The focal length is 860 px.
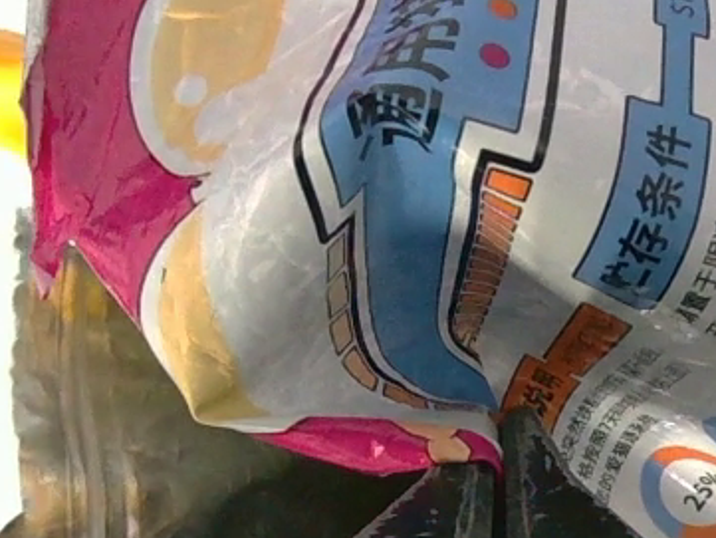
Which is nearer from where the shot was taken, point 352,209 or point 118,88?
point 352,209

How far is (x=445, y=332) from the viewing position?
122 millimetres

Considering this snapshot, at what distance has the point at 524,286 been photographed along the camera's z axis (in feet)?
0.38

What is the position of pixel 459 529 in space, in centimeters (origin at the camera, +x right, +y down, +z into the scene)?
(1.1, 2.7, 8.8)

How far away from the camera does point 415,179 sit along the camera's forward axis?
4.33 inches

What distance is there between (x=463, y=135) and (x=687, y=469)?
0.217ft

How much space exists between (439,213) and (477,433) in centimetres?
3.2

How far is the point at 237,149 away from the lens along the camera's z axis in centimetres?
12.1

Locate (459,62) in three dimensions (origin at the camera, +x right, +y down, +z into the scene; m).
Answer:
(0.013, -0.027, 0.112)

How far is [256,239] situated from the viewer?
11.2 cm

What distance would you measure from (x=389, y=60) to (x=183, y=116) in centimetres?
3.3

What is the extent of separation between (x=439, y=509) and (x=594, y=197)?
0.150 ft

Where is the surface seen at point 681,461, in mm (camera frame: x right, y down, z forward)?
(52, 31, 129)

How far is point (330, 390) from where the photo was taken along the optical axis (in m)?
0.12

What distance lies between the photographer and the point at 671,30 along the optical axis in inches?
4.61

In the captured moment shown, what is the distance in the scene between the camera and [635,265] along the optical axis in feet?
0.37

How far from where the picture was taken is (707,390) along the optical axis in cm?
12.3

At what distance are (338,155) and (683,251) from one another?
0.05 metres

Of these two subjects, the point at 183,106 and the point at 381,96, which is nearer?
the point at 381,96

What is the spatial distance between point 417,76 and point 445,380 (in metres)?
0.04
